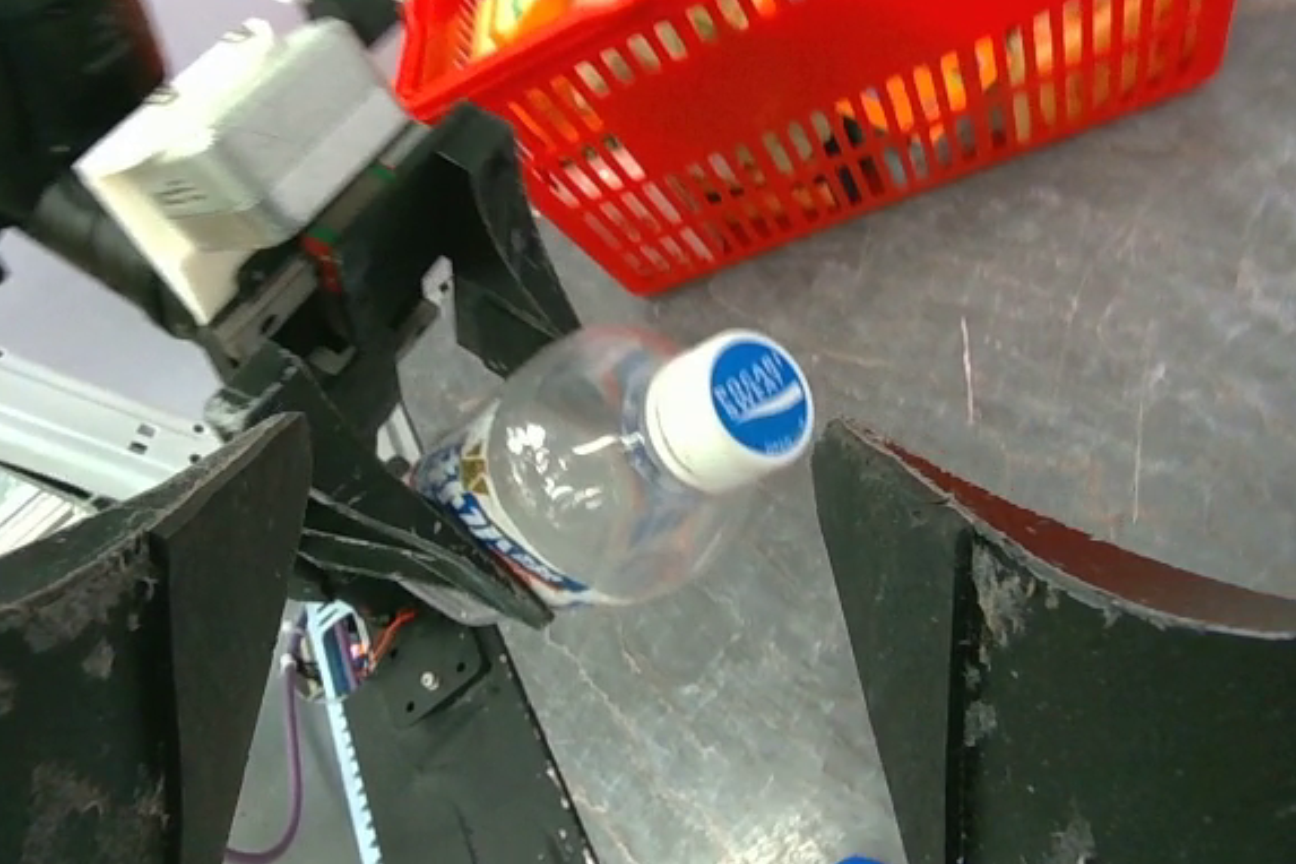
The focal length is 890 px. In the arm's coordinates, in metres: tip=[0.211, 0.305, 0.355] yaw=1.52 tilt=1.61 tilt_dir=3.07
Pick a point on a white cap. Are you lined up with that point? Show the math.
White cap: pixel (729, 405)
Spot straight below the gripper: (958, 837)
Offset right in the picture ≈ 0.021 m, ignoring height (the point only appears left of the landing spot because of the viewpoint)
Offset up in the picture ≈ 0.019 m
Picture right, in the arm's axes = (cos(yaw), sin(yaw)) = (cos(1.52), sin(1.52)) = (0.051, 0.999)
Picture up, in the arm's axes = (-sin(yaw), cos(yaw)) = (-0.999, 0.051)
Move = offset right * picture right + offset up * picture up = 0.021 * (0.051, 0.999) + 0.019 * (-0.999, 0.051) = (-0.018, 0.022) m
New position = tip + move = (0.211, 0.305) + (-0.018, 0.022) = (0.193, 0.327) m
Distance to move = sqrt((-0.018)^2 + 0.022^2) = 0.028 m
Lined up (within 0.02 m)? 0.028 >= 0.02, so no
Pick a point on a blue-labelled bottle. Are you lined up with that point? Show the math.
Blue-labelled bottle: pixel (609, 469)
Spot straight below the gripper: (958, 837)
Offset right in the picture ≈ -0.014 m
Offset up in the picture ≈ 0.025 m
Picture right, in the arm's axes = (cos(yaw), sin(yaw)) = (cos(1.52), sin(1.52)) = (0.051, 0.999)
Picture up, in the arm's axes = (-sin(yaw), cos(yaw)) = (-0.999, 0.051)
Move = offset right * picture right + offset up * picture up = -0.014 * (0.051, 0.999) + 0.025 * (-0.999, 0.051) = (-0.026, -0.013) m
New position = tip + move = (0.211, 0.305) + (-0.026, -0.013) = (0.185, 0.292) m
Distance to move = sqrt((-0.026)^2 + (-0.013)^2) = 0.029 m
Lined up (within 0.02 m)? 0.029 >= 0.02, so no
